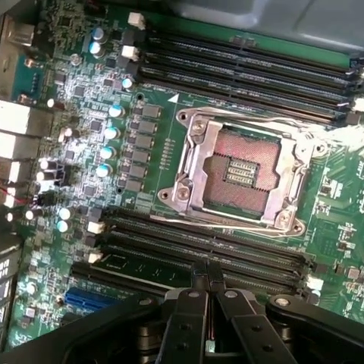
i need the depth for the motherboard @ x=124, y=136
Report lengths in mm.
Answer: 209 mm.
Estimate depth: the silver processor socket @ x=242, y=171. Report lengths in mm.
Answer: 202 mm.
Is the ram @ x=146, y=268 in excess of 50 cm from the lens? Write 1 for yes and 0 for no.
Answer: 0
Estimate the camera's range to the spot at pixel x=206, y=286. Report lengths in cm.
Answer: 12 cm.
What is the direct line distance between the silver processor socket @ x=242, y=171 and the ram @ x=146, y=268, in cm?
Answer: 9 cm.
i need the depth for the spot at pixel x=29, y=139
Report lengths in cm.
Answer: 20 cm.
